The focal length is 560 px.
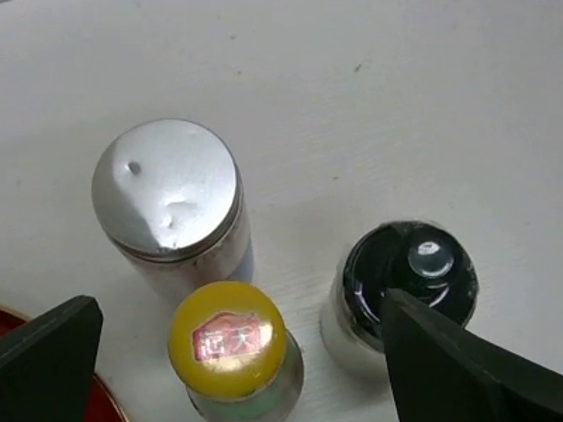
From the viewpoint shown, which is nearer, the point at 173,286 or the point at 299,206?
the point at 173,286

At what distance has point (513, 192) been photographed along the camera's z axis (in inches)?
14.77

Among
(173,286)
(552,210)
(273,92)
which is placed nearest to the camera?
(173,286)

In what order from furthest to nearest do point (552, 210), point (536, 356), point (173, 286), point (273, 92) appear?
1. point (273, 92)
2. point (552, 210)
3. point (536, 356)
4. point (173, 286)

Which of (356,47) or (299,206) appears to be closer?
(299,206)

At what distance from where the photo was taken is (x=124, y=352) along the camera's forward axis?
0.333m

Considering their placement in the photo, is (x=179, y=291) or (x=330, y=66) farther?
(x=330, y=66)

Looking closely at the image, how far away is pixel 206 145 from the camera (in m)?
0.219

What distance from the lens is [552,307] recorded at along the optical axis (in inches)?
13.63

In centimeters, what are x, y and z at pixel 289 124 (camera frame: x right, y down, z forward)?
(0.5, -6.1, 39.3)

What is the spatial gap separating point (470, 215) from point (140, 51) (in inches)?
10.47

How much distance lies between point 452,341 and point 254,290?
0.068 metres

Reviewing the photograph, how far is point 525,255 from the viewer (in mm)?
359

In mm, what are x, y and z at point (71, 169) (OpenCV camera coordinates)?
(-146, -29, 379)

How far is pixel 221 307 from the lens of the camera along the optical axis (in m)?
0.154

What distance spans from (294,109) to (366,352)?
19.5cm

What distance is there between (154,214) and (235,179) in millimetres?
34

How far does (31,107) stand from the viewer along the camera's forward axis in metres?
0.397

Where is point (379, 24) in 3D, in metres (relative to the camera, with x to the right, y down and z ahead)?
(0.073, -0.140, 0.426)

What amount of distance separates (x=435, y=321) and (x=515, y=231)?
0.276m

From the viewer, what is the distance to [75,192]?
1.223 feet

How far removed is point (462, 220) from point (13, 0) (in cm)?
38.1

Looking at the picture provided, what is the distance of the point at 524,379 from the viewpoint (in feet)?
0.280
